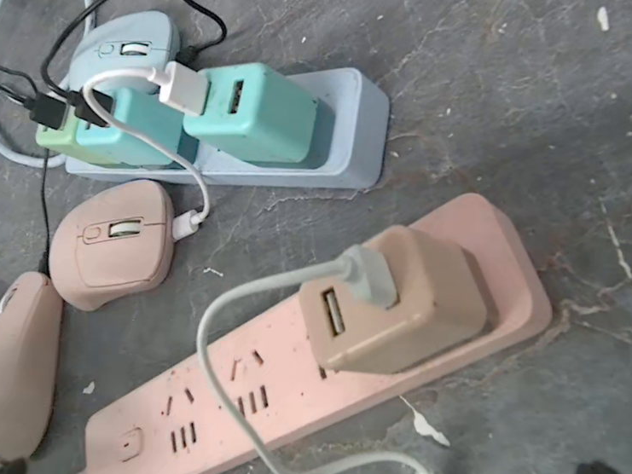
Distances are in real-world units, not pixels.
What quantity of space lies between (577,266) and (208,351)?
0.492 ft

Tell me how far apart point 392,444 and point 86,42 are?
299mm

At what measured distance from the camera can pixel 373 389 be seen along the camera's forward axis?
20.2 cm

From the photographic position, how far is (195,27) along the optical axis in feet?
1.164

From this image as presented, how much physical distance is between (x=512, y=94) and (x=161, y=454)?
0.203 meters

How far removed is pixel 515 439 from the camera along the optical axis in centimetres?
19.9

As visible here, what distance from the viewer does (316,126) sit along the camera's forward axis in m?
0.225

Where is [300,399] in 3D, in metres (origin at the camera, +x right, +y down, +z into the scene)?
(-0.006, 0.054, 0.219)

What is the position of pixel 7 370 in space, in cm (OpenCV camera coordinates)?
(-19.0, 7.4, 35.7)

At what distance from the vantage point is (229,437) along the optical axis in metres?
0.237

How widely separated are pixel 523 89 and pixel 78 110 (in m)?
0.184

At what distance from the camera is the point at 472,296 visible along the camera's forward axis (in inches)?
6.33

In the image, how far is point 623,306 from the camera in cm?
18.4

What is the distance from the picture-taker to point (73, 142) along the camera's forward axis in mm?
276

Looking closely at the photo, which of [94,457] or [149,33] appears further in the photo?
[149,33]

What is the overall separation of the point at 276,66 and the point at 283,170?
8.4 centimetres

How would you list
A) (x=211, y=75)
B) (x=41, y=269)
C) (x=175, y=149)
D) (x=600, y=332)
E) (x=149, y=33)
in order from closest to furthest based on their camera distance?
(x=600, y=332) < (x=211, y=75) < (x=175, y=149) < (x=149, y=33) < (x=41, y=269)

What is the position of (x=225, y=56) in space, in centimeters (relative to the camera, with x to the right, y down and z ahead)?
(-5.4, -10.1, 33.0)

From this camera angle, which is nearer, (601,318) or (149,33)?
(601,318)

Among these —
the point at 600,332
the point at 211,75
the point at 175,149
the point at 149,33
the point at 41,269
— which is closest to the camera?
the point at 600,332

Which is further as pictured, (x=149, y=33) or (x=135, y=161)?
(x=149, y=33)

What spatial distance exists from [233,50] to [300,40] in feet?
0.174

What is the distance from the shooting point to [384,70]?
10.12 inches
